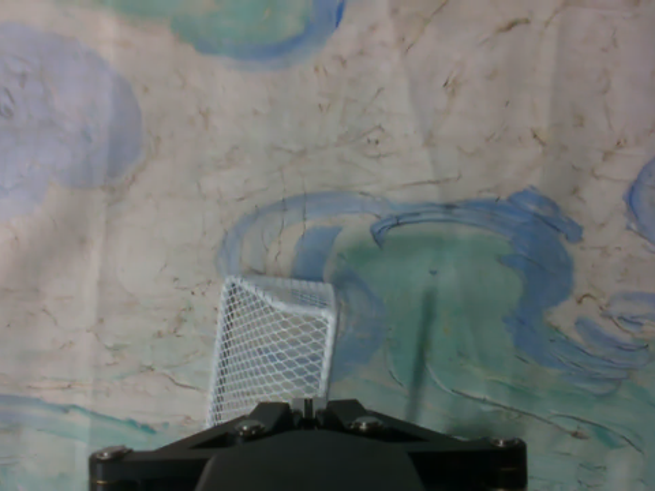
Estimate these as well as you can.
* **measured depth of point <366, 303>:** 33.0 centimetres.
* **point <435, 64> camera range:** 31.9 centimetres.
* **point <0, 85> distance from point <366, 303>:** 22.1 centimetres.
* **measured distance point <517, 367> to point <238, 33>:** 23.0 centimetres.
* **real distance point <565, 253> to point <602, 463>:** 11.7 centimetres.
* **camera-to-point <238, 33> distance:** 31.6 centimetres.
